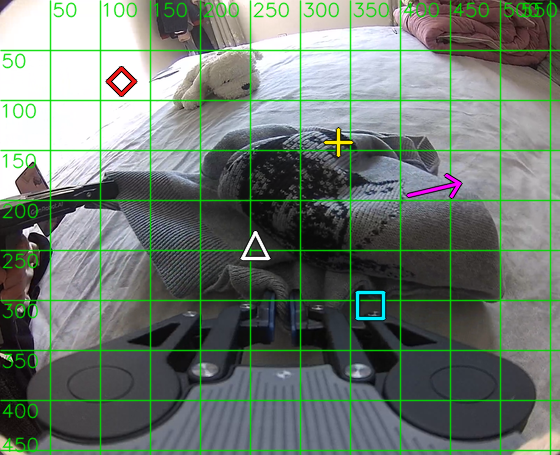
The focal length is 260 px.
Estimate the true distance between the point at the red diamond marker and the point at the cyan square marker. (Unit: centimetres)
236.0
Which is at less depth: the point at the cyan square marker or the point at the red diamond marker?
point at the cyan square marker
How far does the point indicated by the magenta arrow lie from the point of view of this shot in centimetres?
21.9
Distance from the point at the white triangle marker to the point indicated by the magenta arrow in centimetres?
21.2
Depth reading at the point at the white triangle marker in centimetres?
17.8
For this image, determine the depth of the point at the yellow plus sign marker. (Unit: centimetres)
16.1
